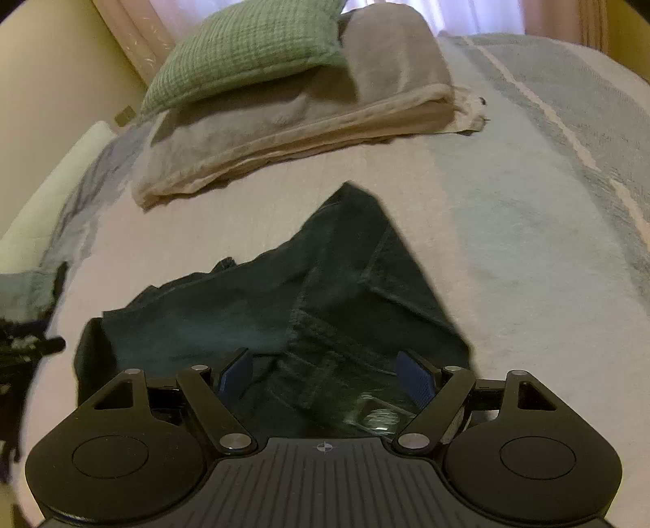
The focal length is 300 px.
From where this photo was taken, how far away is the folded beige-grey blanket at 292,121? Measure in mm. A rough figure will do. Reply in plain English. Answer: 482 millimeters.
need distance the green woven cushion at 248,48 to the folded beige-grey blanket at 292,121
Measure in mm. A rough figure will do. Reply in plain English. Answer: Estimated: 158 millimeters.
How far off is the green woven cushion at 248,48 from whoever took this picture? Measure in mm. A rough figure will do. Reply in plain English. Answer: Looks like 402 millimeters.
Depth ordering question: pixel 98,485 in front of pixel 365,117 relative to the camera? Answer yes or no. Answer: Yes.
